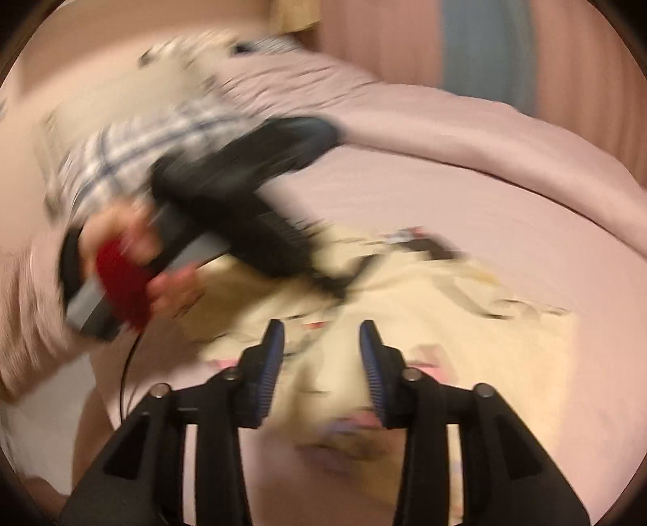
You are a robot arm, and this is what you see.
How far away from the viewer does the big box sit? Big box not visible.
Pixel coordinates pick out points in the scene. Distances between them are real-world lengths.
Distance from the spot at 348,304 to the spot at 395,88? 112.0 cm.
